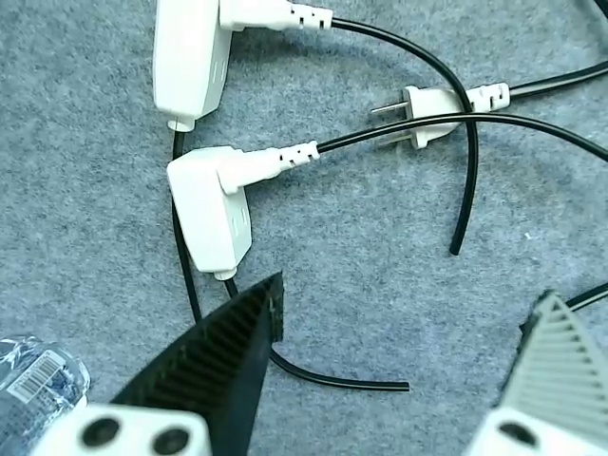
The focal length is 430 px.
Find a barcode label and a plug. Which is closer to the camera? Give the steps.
Barcode label: at (30, 382), depth ≈ 20.9 cm
Plug: at (191, 42), depth ≈ 14.5 cm
Comparison: 14.5 < 20.9
Answer: plug
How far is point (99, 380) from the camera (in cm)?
24.6
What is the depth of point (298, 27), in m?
0.152
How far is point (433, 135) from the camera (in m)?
0.169
